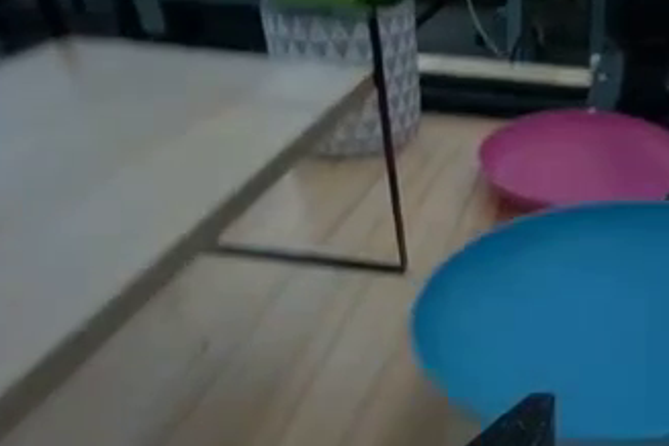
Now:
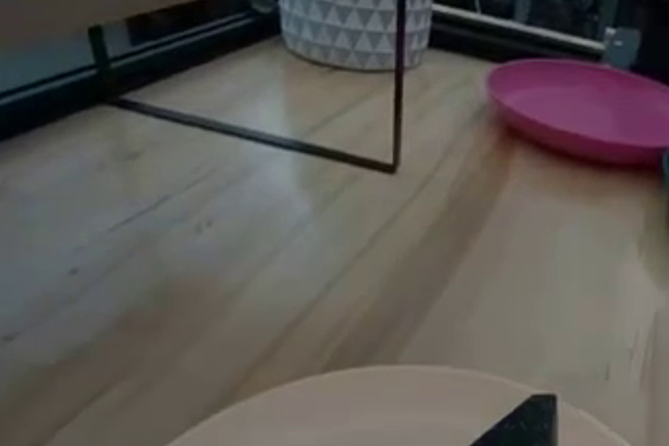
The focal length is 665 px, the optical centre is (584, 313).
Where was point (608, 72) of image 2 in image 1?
[594, 119]
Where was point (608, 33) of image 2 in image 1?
[593, 61]
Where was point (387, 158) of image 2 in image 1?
[395, 259]
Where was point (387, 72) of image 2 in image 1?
[387, 152]
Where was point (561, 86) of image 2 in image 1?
[551, 140]
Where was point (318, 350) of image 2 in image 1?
out of view
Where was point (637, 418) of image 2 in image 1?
out of view
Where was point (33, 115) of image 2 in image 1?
hidden
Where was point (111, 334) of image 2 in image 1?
out of view
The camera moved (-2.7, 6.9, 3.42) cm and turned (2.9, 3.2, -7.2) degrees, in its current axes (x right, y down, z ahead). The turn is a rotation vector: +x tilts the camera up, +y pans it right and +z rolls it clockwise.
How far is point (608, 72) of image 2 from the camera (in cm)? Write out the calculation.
Match in image 1: (594, 119)
Lens distortion: small
With the camera's turn undone = (594, 119) rotated by (-2.9, -3.2, 7.2) degrees = (579, 155)
Parallax in y = 155 − 72 = 83 px
Pixels from centre = 155 − 313 = -158 px
Depth = (focal length × move down − pixels from centre × move ahead) ÷ parallax = (665 × 6.9 − (-158) × 3.42) ÷ 83 = (4588.5 − (-540.36)) ÷ 83 = 5128.86 ÷ 83 = 61.8 cm
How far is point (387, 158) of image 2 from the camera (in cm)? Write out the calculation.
Match in image 1: (395, 259)
Lens distortion: small
With the camera's turn undone = (395, 259) rotated by (-2.9, -3.2, 7.2) degrees = (361, 266)
Parallax in y = 266 − 158 = 108 px
Pixels from centre = 266 − 313 = -47 px
Depth = (focal length × move down − pixels from centre × move ahead) ÷ parallax = (665 × 6.9 − (-47) × 3.42) ÷ 108 = (4588.5 − (-160.74)) ÷ 108 = 4749.24 ÷ 108 = 44.0 cm
